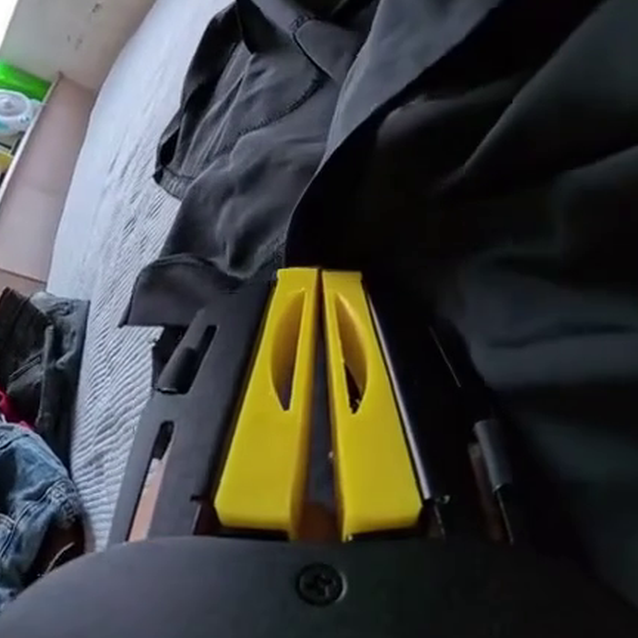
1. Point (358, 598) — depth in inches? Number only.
1.9
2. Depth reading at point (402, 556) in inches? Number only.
2.1
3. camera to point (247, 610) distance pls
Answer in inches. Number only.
1.9
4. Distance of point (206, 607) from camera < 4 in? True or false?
True
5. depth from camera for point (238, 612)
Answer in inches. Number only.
1.9
